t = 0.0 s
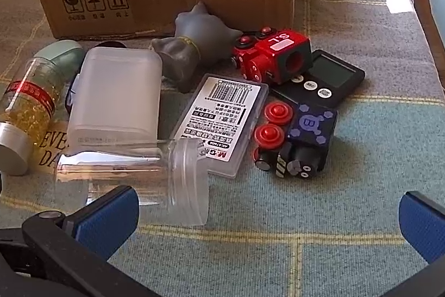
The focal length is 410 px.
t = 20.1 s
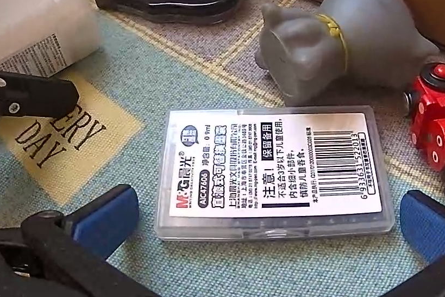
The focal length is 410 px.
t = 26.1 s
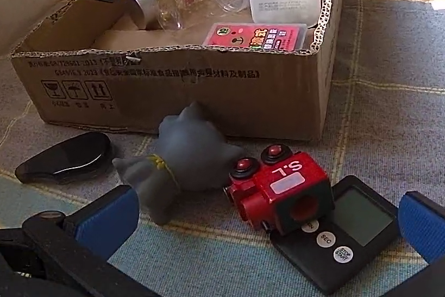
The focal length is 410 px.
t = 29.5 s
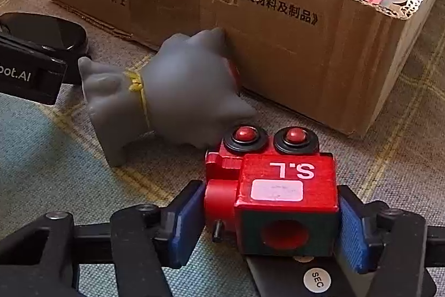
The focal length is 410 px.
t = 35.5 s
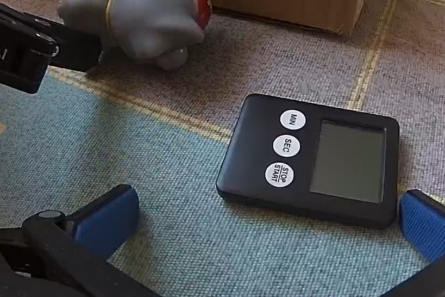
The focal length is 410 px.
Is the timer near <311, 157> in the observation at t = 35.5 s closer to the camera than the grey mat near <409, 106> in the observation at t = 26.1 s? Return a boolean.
true
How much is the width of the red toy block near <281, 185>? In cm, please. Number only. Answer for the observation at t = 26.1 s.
5.3
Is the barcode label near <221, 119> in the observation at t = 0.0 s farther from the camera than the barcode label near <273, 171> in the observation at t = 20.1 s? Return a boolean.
true
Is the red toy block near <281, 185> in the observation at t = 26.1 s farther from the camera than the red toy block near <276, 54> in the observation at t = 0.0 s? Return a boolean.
false
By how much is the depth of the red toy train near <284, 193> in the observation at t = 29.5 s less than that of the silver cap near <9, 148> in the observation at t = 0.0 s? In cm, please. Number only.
12.1
